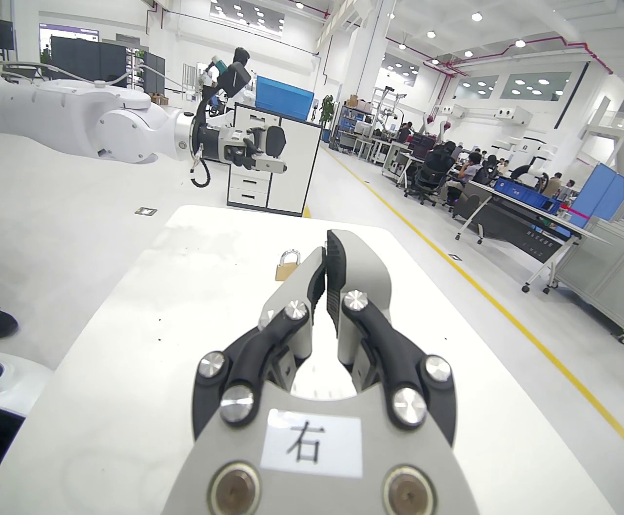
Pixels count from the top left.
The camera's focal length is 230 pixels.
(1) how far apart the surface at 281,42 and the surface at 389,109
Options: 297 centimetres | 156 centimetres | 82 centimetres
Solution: 297 centimetres
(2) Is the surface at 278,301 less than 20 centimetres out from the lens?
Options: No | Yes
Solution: Yes
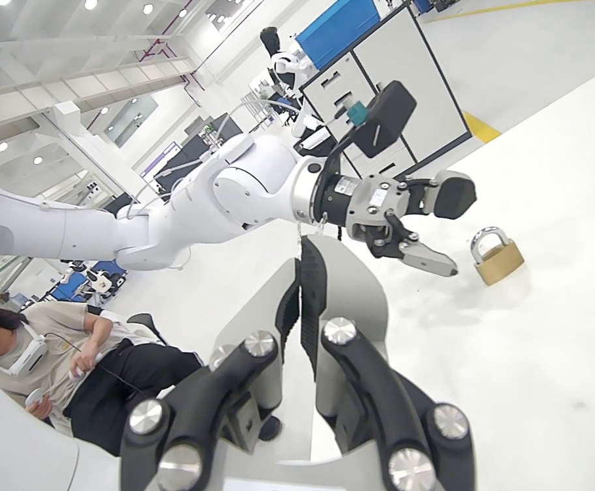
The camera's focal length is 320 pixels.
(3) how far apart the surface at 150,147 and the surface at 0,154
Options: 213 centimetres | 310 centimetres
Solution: 213 centimetres
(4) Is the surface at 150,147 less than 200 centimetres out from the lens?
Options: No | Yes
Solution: No
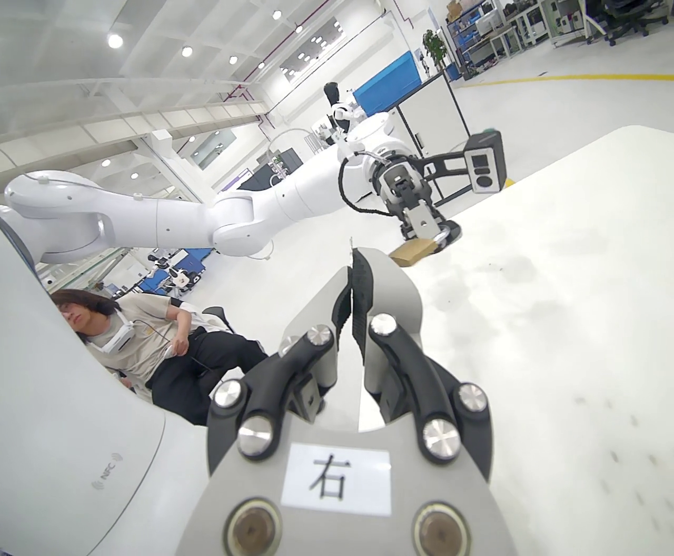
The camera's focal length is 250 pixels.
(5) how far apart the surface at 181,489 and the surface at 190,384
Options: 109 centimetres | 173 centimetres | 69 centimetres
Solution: 109 centimetres
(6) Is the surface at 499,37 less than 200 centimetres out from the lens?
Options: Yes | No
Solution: No
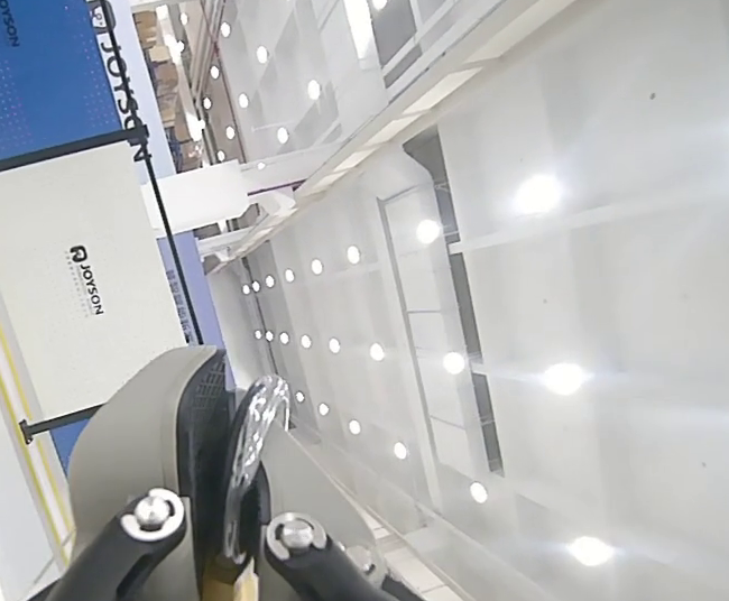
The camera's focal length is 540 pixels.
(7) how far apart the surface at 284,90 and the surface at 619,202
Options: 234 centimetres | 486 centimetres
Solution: 486 centimetres
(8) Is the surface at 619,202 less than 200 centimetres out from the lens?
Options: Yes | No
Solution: No
